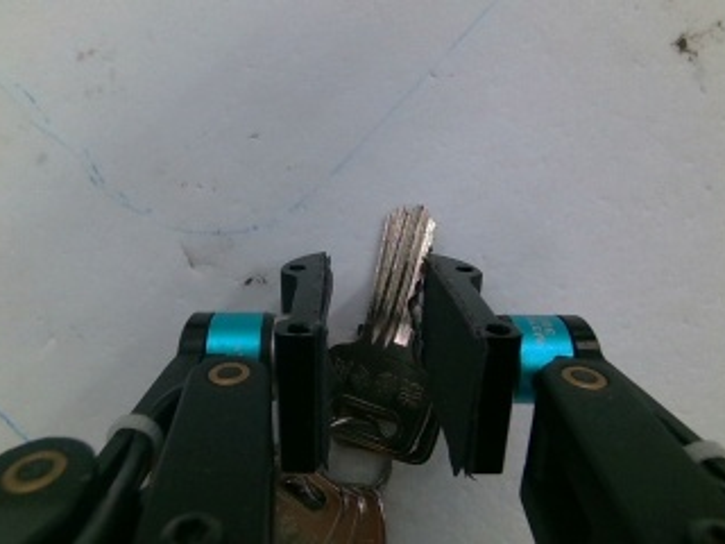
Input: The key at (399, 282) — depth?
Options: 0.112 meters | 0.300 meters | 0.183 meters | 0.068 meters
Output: 0.112 meters
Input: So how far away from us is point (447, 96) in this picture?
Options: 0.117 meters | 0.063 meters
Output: 0.117 meters
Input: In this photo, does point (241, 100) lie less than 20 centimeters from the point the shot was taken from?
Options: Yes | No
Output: Yes
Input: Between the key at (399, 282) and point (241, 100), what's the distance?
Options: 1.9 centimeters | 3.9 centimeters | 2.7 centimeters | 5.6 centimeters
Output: 5.6 centimeters
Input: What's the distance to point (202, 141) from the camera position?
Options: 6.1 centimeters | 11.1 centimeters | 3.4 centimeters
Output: 11.1 centimeters
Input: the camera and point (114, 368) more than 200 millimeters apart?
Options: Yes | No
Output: No
